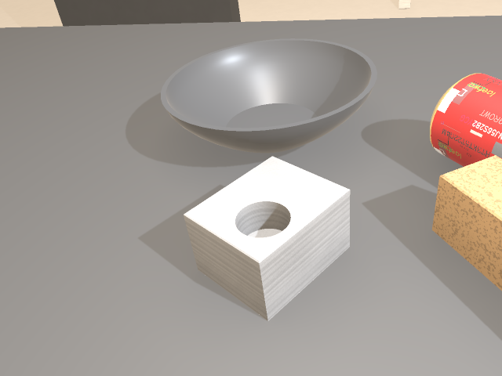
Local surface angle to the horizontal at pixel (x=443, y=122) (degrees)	74
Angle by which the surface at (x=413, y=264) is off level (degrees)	0
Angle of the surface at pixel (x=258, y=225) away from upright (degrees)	0
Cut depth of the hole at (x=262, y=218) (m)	0.02
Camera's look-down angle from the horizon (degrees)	36
